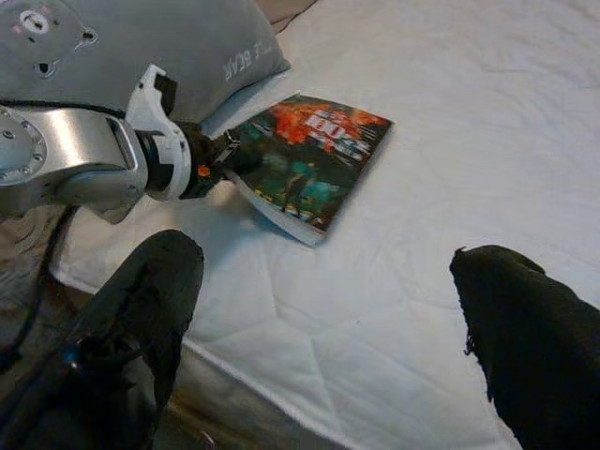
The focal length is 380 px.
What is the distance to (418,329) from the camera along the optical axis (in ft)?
1.009

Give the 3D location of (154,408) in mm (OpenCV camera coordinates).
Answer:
(-26, 33, 67)

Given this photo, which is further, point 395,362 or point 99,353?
point 395,362

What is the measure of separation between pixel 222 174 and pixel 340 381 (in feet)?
0.701

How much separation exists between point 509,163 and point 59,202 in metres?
0.421

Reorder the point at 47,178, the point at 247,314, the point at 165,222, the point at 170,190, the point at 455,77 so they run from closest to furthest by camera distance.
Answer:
the point at 47,178
the point at 170,190
the point at 247,314
the point at 165,222
the point at 455,77

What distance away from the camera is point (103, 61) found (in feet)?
1.302

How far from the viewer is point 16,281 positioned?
0.385 m

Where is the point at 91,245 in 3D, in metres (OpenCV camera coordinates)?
(-0.232, 0.025, 0.421)

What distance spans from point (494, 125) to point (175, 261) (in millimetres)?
470

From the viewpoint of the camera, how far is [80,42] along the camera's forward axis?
38.6cm

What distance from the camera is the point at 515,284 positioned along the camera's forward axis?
7.7 centimetres

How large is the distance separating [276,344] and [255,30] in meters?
0.454

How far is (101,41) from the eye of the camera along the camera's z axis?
39.7cm

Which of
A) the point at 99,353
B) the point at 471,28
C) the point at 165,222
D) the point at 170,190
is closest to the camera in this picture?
the point at 99,353

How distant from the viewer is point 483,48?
589 mm

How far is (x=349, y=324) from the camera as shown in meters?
0.323

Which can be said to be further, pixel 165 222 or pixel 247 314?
pixel 165 222

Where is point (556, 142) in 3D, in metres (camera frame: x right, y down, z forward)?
(0.286, -0.089, 0.421)

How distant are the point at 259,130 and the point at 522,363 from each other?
38.8 centimetres

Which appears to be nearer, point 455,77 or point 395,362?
point 395,362

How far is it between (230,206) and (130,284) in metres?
0.344

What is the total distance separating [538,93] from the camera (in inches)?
19.27
